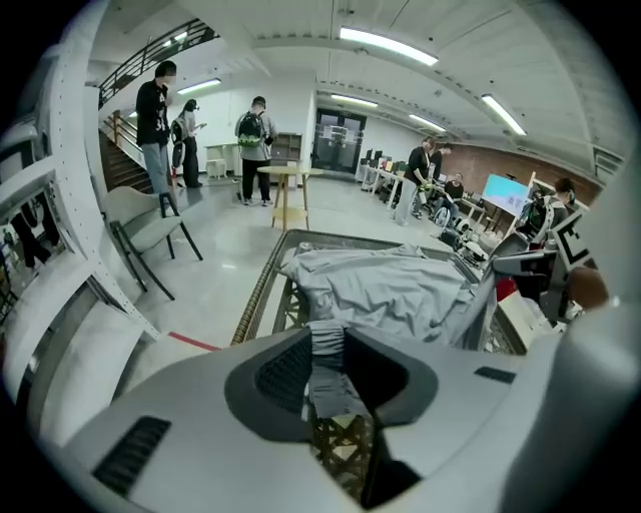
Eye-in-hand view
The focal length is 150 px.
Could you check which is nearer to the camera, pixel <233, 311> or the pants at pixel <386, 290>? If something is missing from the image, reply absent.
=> the pants at pixel <386, 290>
